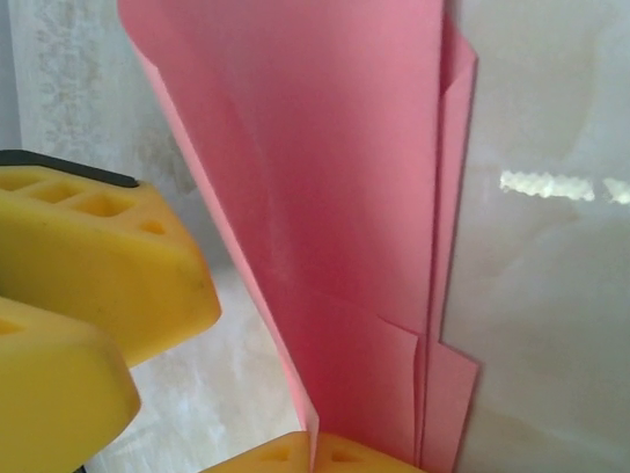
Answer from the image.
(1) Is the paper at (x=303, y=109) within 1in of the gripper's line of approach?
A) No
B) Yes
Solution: A) No
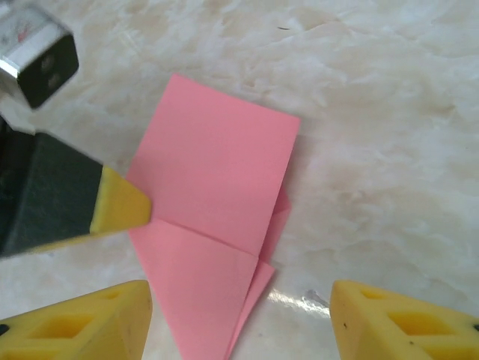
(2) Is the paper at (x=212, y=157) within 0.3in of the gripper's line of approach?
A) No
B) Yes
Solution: A) No
